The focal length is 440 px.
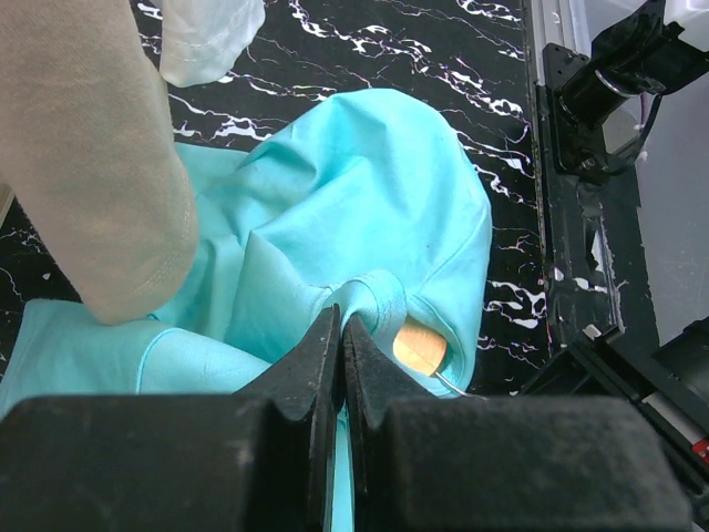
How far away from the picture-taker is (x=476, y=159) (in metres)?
0.45

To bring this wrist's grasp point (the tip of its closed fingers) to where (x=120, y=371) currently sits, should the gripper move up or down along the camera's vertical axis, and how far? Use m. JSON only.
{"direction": "down", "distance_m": 0.033}

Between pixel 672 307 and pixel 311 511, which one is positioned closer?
pixel 311 511

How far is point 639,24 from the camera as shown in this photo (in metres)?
0.40

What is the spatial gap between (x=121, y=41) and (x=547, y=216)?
43.5cm

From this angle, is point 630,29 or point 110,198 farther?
point 630,29

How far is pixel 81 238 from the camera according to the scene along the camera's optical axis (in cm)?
14.7

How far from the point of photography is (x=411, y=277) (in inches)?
11.89

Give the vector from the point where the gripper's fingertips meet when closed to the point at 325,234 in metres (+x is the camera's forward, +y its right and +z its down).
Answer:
(0.154, -0.013, -0.043)

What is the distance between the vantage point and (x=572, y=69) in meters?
0.54

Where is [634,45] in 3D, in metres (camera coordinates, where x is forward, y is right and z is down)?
(0.408, 0.274, -0.212)

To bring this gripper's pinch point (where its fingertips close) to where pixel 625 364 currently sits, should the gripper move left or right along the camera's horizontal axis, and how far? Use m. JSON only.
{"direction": "right", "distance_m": 0.157}

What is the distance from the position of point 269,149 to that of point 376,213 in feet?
0.34

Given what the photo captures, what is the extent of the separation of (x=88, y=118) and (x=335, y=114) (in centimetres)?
25.1

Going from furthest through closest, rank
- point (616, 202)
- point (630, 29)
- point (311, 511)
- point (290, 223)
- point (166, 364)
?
1. point (616, 202)
2. point (630, 29)
3. point (290, 223)
4. point (166, 364)
5. point (311, 511)

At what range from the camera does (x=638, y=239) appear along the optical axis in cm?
47.8

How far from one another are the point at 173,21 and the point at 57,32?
0.325ft

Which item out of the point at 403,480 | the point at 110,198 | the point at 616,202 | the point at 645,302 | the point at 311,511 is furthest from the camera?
the point at 616,202

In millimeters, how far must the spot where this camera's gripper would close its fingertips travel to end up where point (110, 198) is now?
86

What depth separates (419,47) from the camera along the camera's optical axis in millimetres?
491

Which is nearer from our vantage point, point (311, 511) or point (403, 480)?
point (403, 480)

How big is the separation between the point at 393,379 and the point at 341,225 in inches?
8.95

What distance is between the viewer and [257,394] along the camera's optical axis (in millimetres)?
80

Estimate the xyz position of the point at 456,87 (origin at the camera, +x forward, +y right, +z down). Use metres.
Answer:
(0.484, 0.124, -0.204)

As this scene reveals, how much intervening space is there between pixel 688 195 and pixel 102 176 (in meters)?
0.65

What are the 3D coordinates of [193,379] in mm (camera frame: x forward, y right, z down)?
(210, -74, 54)

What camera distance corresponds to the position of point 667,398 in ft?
0.72
